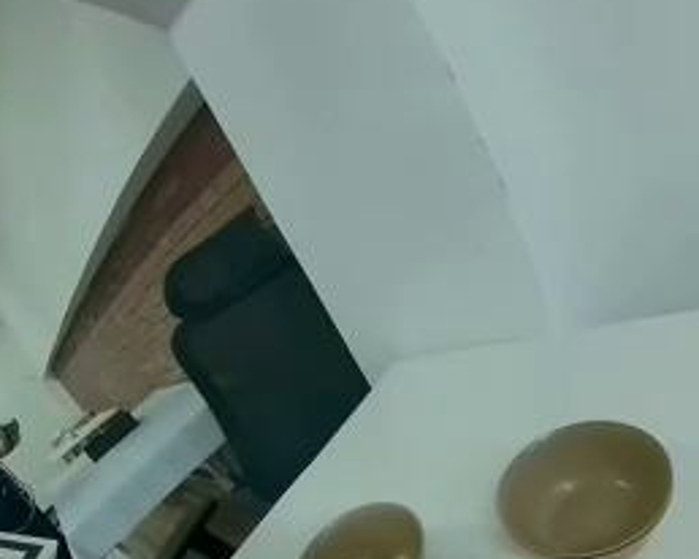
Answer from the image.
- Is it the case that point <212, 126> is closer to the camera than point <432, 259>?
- No.
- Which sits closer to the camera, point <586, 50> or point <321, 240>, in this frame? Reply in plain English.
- Point <586, 50> is closer to the camera.
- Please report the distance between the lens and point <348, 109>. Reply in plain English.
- I'd estimate 558 millimetres.
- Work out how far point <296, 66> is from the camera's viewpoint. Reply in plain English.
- 575 millimetres.
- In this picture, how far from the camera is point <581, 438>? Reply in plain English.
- I'd say 256 millimetres.
